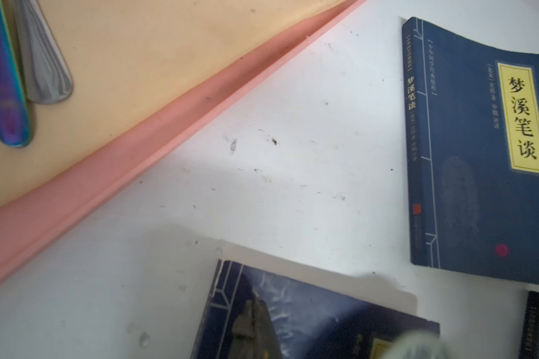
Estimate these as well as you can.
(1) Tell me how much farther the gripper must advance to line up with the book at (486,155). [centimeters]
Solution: 9.2 cm.
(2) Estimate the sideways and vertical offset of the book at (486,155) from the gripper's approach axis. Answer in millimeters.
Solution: 174 mm right; 36 mm up.
